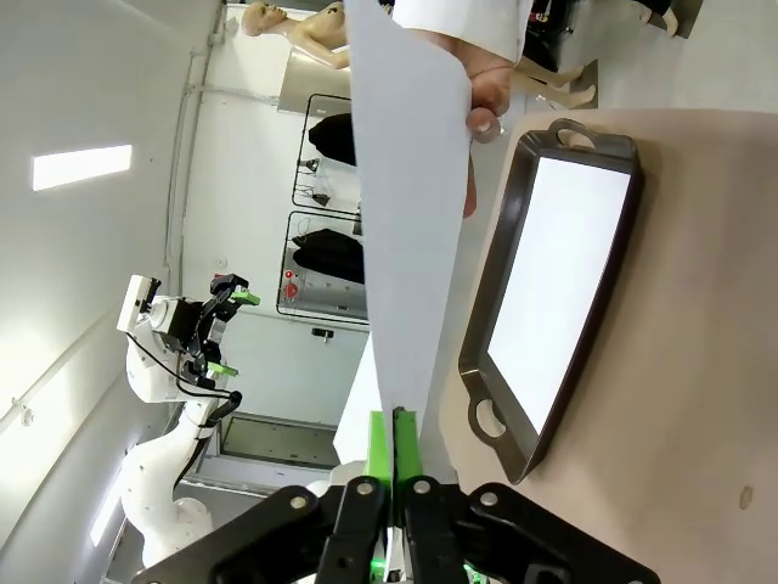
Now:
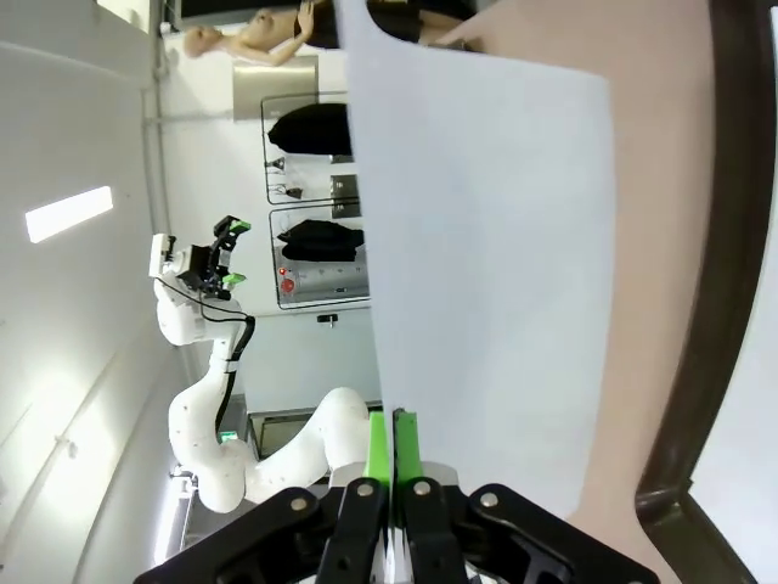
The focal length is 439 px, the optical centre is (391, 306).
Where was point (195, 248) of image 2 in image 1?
[181, 304]
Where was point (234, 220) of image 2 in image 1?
[238, 286]
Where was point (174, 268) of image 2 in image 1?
[152, 321]
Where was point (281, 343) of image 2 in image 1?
[270, 346]
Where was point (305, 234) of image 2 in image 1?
[320, 244]
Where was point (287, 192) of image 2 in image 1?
[313, 196]
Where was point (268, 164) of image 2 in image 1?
[300, 163]
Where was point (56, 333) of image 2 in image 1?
[38, 290]
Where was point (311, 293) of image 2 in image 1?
[313, 304]
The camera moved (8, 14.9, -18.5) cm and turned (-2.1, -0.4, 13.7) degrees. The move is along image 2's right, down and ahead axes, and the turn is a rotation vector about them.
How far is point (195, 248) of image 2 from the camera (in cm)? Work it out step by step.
Match in image 1: (181, 304)
Lens distortion: too large to triangulate
Depth ≈ 73.6 cm
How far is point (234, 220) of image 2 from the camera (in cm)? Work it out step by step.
Match in image 1: (238, 286)
Lens distortion: too large to triangulate
Depth ≈ 73.1 cm
